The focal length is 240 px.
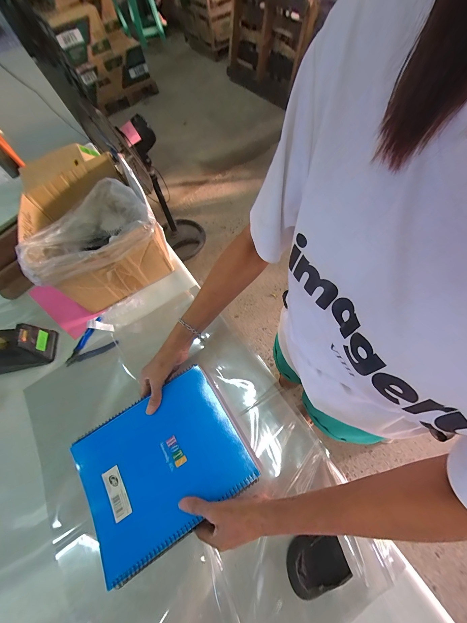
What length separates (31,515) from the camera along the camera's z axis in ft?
1.407

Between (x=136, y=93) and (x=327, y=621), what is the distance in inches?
119.47

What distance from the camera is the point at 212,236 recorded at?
165.6 centimetres

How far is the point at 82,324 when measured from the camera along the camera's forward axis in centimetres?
57.1

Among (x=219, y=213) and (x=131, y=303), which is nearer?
(x=131, y=303)

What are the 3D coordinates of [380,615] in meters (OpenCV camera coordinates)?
(0.200, 0.412, 0.326)

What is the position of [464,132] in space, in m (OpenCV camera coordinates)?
(0.123, -0.095, 0.128)

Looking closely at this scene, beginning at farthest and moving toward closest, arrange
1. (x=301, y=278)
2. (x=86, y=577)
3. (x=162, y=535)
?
(x=86, y=577) > (x=162, y=535) > (x=301, y=278)

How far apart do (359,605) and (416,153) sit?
21.42 inches

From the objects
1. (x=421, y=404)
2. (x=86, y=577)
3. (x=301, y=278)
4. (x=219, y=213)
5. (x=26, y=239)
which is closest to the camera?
(x=421, y=404)

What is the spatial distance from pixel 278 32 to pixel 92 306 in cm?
235.2

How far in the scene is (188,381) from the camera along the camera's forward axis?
0.435m

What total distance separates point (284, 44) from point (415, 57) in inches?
95.48

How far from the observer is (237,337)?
4.543ft

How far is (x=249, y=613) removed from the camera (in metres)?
0.333

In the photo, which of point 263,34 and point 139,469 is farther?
point 263,34

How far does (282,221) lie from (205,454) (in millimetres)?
373

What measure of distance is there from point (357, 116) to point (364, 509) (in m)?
0.379

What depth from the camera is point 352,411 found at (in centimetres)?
37.1

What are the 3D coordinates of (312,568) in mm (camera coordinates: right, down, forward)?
(115, 374, 350)

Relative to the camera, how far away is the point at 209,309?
16.45 inches

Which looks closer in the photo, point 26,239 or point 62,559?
point 62,559

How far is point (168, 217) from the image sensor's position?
60.06 inches
